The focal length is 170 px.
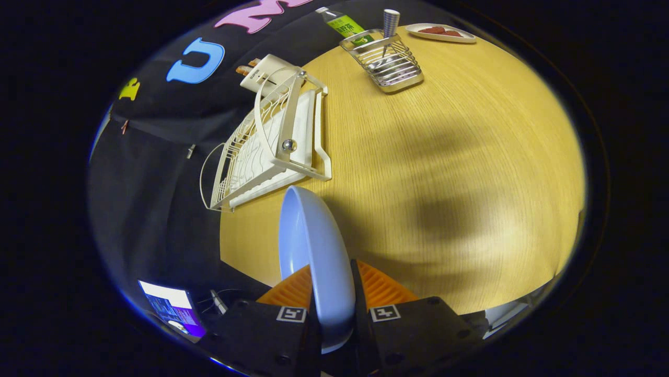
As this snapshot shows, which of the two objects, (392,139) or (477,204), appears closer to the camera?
(477,204)

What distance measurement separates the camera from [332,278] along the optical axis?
8.2cm

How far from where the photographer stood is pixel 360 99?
9.31 inches

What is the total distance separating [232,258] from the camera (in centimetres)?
45.1

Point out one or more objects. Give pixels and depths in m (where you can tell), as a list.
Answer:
- wooden table (471,157): 0.124 m
- white wire dish rack (272,141)
- pale blue round plate (314,252): 0.092 m
- spoon (389,25)
- metal wire basket (387,63)

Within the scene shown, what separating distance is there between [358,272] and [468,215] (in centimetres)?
10.8

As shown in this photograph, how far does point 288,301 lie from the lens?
0.077 m

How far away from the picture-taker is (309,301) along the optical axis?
0.078m

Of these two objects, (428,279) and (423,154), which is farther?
(423,154)

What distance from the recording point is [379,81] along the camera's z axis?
0.175m

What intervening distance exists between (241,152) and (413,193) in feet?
1.751

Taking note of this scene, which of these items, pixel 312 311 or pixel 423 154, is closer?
pixel 312 311

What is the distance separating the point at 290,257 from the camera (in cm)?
22.8

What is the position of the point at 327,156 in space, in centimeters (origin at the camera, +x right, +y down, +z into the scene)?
(-1.6, -6.4, 24.1)

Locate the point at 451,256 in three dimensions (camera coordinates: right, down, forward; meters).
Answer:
(0.099, 0.062, 0.118)

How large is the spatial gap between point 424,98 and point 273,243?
362mm

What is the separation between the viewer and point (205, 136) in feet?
2.494

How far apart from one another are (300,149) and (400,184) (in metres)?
0.182
